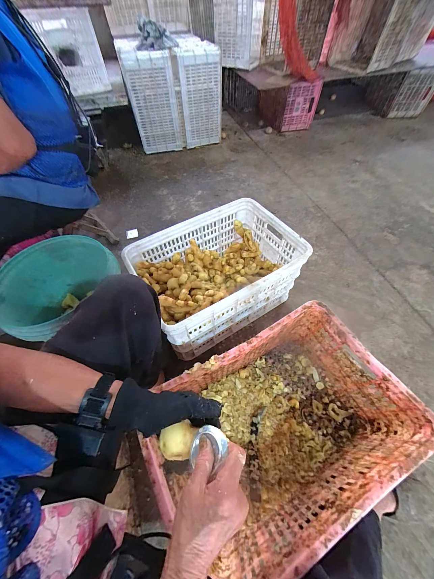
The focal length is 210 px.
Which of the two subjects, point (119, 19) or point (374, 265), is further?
point (119, 19)

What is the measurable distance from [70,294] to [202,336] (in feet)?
1.62

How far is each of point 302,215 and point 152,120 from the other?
1252 mm

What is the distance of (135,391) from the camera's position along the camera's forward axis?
0.32 m

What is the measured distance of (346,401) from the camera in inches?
25.17

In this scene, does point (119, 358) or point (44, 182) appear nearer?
point (119, 358)

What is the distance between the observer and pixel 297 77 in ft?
4.66

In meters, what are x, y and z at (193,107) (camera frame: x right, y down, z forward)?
(-0.167, -1.281, 1.483)

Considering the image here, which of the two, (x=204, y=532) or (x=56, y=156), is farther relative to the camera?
(x=56, y=156)

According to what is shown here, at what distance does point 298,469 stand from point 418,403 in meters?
0.33

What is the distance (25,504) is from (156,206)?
125.7 centimetres

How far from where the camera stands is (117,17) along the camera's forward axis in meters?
1.53

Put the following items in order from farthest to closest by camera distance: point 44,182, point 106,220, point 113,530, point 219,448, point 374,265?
point 106,220
point 374,265
point 44,182
point 113,530
point 219,448

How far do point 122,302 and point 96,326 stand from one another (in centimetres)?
6.0

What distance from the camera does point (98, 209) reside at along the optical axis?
1244 mm

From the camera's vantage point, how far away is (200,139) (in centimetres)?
163.8

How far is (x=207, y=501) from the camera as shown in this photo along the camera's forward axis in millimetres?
233

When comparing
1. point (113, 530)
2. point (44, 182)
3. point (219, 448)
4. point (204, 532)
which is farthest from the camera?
point (44, 182)

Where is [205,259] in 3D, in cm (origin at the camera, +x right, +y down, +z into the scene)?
(-4.6, -11.6, 83.2)

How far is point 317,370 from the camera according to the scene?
0.71 meters

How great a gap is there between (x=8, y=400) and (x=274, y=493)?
595mm

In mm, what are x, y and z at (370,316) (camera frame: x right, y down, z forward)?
(601, 105, 828)

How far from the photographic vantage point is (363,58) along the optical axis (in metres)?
1.52
